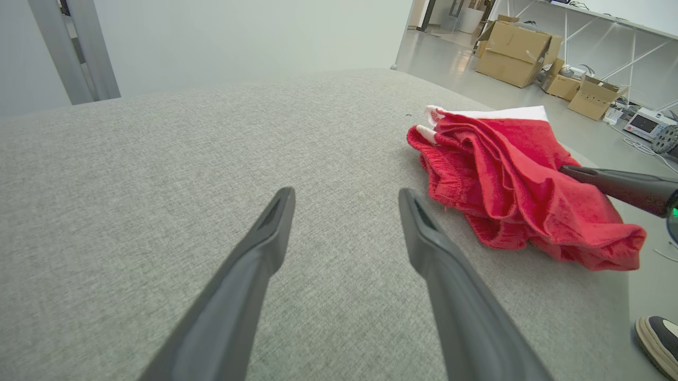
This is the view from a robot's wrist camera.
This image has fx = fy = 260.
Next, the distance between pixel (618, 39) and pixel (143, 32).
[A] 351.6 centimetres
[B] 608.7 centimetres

[A]

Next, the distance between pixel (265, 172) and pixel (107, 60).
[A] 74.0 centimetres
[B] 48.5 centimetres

[B]

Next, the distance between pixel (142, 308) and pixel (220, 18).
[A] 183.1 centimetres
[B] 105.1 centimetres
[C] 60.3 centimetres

[C]

